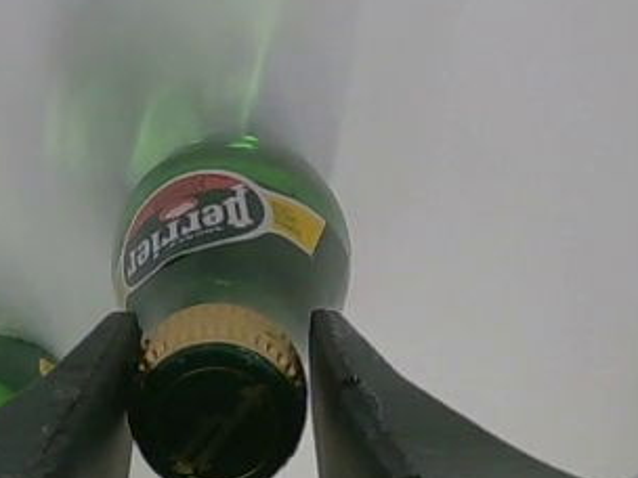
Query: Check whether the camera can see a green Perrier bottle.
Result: Yes
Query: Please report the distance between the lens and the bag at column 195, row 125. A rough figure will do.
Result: I can't see the bag here.
